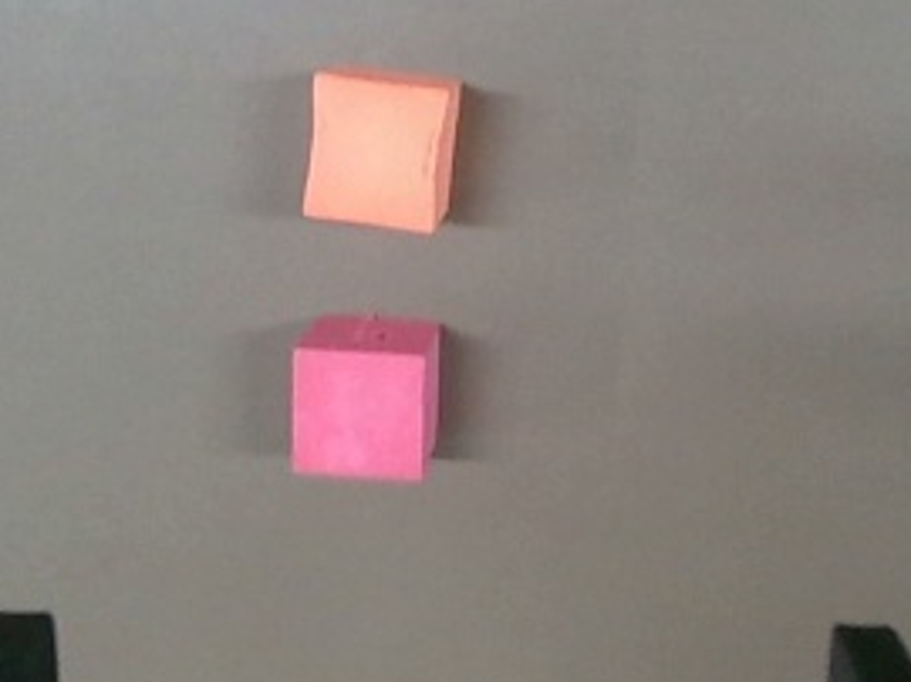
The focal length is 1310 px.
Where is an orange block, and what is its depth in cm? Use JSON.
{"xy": [386, 123], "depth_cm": 57.2}
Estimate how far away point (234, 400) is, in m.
0.651
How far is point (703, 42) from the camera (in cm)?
61.5
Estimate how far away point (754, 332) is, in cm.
63.5
